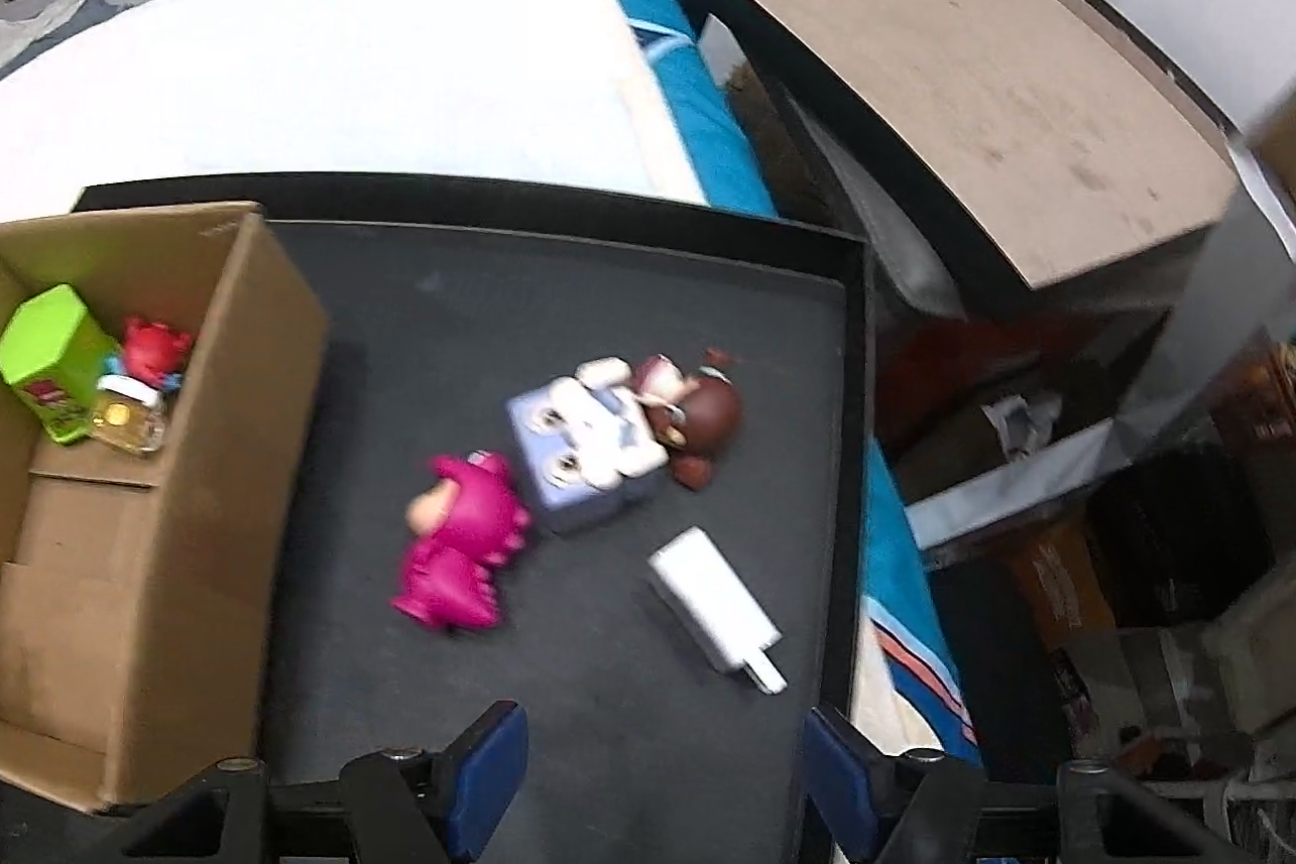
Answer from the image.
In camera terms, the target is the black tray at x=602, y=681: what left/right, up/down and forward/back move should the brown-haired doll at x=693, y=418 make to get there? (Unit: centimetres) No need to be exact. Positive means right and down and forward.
[-3, +10, +0]
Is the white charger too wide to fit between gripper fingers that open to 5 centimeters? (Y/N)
N.
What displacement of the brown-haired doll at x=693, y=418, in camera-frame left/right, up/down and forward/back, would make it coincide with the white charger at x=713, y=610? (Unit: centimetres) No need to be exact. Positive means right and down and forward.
[+1, +7, -2]
